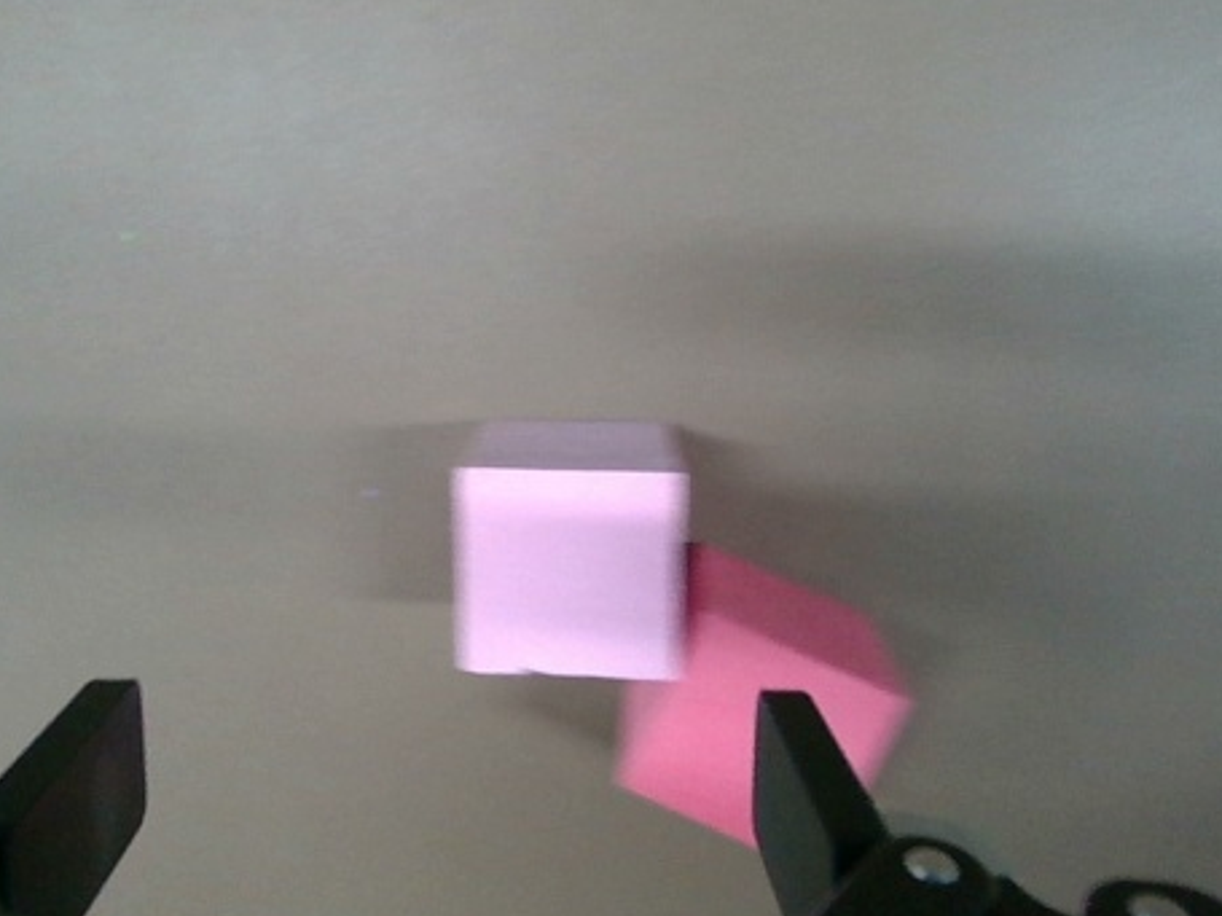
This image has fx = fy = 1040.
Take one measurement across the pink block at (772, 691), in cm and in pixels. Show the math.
Actual size ≈ 7.8 cm
Endpoints: (709, 825), (818, 594)
Apparent size = √((818 − 709)² + (825 − 594)²) = 255 px
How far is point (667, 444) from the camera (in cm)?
31.5
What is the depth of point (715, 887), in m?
0.361
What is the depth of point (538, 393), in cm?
34.2
